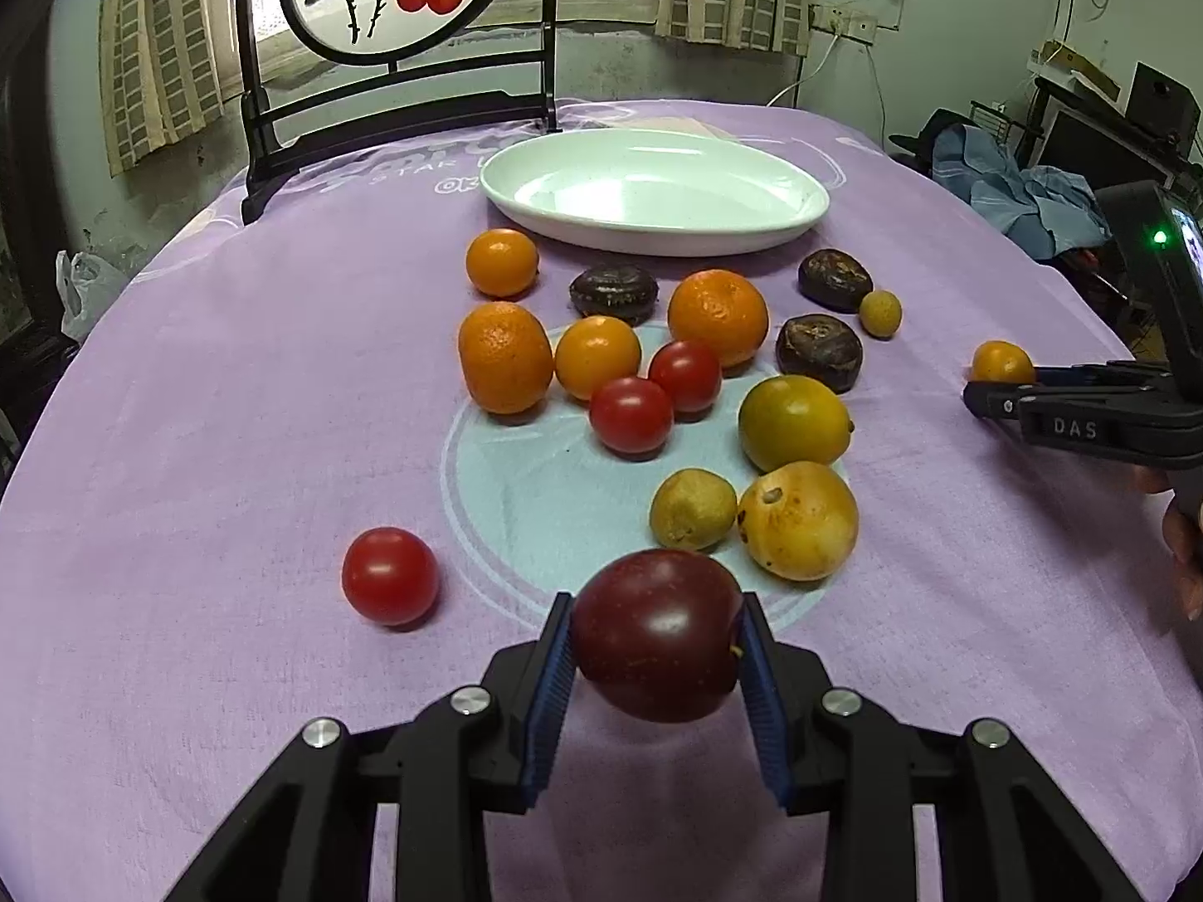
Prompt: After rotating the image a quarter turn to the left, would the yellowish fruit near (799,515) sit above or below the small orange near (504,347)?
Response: above

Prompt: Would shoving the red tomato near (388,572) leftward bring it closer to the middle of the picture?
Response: no

